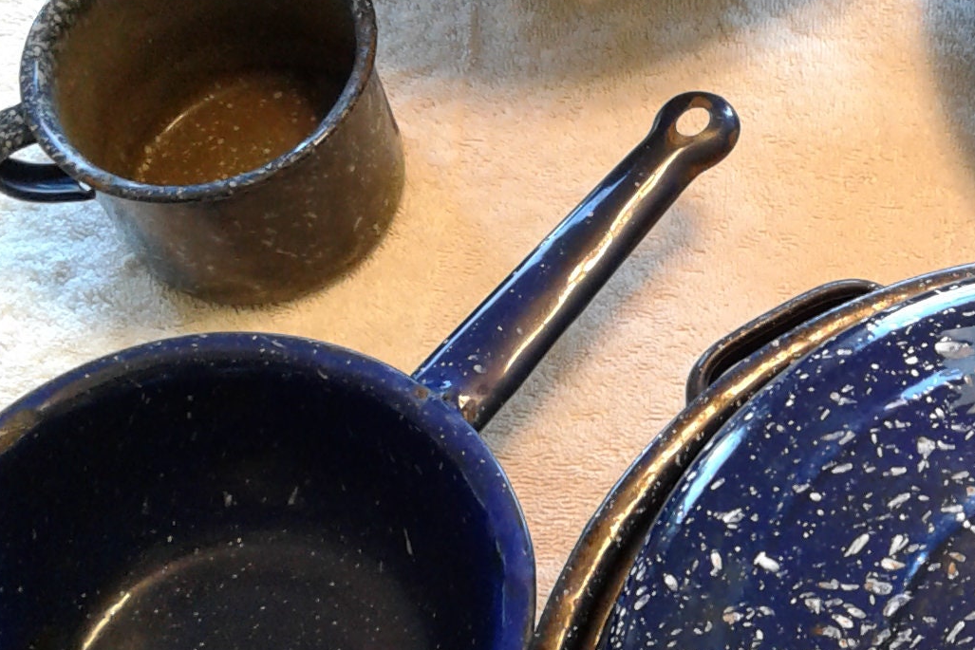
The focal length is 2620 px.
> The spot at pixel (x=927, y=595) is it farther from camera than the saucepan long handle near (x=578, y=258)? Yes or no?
no
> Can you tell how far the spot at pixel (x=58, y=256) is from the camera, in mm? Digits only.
811
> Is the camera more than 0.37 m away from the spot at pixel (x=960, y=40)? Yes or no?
yes
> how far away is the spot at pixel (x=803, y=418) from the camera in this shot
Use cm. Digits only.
63.9
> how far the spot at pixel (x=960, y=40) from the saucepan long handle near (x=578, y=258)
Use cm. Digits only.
17.6
